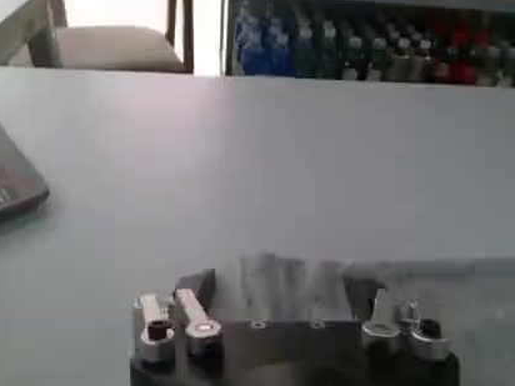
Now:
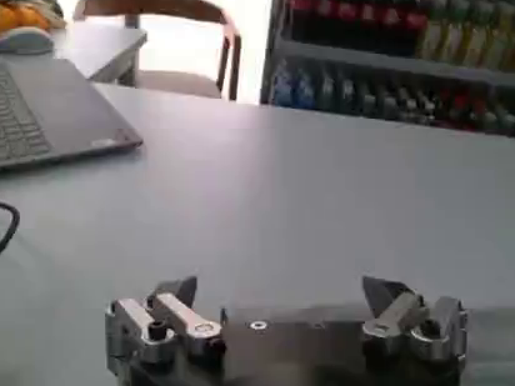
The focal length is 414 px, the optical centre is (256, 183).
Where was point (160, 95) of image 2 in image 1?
[86, 75]
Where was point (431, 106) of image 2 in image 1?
[427, 45]
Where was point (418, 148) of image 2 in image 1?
[497, 129]
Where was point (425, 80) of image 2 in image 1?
[418, 13]
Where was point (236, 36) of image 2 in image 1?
out of view
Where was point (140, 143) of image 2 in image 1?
[45, 195]
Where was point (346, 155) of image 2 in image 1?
[406, 161]
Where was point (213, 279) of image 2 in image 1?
out of view
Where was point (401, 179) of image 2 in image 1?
[507, 198]
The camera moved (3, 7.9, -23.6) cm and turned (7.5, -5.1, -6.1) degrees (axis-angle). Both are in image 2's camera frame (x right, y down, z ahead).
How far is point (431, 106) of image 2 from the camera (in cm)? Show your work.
Same point in image 1: (427, 45)
Lens distortion: small
With the camera's turn undone = (427, 45) rotated by (-7.5, 5.1, 6.1) degrees = (477, 119)
Disparity in x = 477 - 431 = 46 px
Pixels from centre = 477 - 256 = 221 px
Depth = (focal length · move right - pixels from centre · move ahead) / disparity = (414 · 3 - 221 · (-23.6)) / 46 = (1242 - (-5215.6)) / 46 = 6457.6 / 46 = 140.4 cm
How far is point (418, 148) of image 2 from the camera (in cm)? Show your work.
Same point in image 1: (497, 129)
Lens distortion: small
With the camera's turn undone = (497, 129) rotated by (-7.5, 5.1, 6.1) degrees = (550, 211)
Disparity in x = 550 - 418 = 132 px
Pixels from centre = 550 - 256 = 294 px
Depth = (focal length · move right - pixels from centre · move ahead) / disparity = (414 · 3 - 294 · (-23.6)) / 132 = (1242 - (-6938.4)) / 132 = 8180.4 / 132 = 62.0 cm
